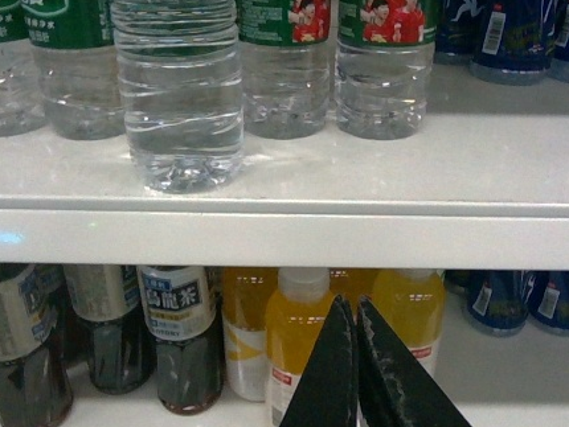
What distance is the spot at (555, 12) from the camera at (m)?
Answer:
About 0.441 m
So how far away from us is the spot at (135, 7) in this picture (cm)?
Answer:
About 23.7 cm
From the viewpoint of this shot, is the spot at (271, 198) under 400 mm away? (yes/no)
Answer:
Yes
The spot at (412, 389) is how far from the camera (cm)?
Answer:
About 7.4 cm
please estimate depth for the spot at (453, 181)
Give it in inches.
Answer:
About 12.0 in
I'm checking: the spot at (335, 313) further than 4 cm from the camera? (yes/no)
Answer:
Yes
